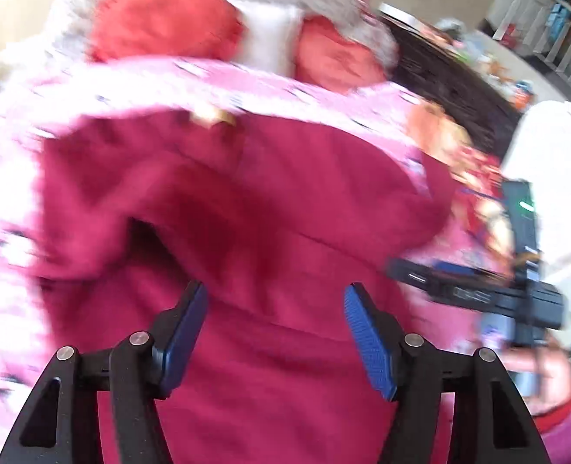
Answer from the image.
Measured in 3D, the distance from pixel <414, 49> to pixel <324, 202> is 49.9 inches.
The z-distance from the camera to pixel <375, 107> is 22.8 inches.
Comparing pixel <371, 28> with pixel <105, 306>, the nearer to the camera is pixel <105, 306>.
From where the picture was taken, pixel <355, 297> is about 4.2 inches away.
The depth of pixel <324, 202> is 11.8 inches.
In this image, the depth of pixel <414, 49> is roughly 39.2 inches.
